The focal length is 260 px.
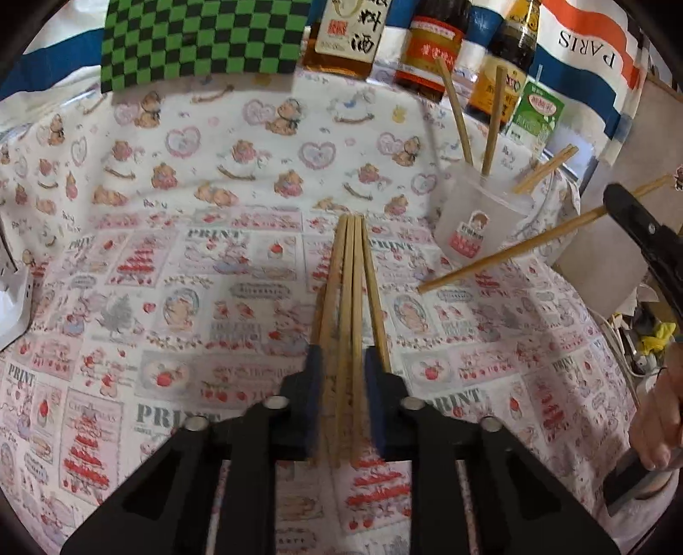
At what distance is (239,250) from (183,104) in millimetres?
147

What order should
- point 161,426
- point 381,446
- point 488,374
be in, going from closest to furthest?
point 381,446, point 161,426, point 488,374

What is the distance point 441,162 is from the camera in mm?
264

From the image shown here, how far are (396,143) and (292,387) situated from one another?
0.247 m

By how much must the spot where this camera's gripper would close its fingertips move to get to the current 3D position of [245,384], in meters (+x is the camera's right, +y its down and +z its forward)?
(-0.055, 0.023, 0.008)

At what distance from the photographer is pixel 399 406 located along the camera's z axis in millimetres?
75

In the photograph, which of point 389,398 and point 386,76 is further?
point 386,76

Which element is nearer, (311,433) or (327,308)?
(311,433)

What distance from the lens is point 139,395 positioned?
11.1 cm

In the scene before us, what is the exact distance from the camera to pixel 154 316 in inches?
5.88

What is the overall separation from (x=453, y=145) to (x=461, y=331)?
0.205 m

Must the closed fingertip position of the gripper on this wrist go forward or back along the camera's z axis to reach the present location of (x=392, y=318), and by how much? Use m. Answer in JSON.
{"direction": "forward", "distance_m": 0.067}

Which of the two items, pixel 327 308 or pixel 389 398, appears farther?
pixel 327 308

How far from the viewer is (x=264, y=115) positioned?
190 mm

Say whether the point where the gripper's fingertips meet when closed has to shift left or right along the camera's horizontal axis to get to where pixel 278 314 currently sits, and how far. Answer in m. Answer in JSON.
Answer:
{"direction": "left", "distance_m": 0.042}

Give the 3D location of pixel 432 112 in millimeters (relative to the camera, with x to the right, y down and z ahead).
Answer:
(94, -176, 214)

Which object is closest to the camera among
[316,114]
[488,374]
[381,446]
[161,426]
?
[381,446]

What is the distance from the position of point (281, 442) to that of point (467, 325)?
197mm

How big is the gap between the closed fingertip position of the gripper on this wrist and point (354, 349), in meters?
0.037

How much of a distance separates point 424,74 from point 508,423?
337 mm

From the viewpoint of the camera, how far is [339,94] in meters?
0.189

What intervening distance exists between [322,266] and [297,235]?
4.6 cm

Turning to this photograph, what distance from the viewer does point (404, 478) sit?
116 mm

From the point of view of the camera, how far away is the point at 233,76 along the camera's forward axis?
0.499 ft

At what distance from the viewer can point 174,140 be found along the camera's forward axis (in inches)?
7.02

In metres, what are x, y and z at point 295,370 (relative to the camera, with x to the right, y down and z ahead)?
(-0.027, 0.052, 0.152)

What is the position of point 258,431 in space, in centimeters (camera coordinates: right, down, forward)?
(-2.2, 4.0, 6.1)
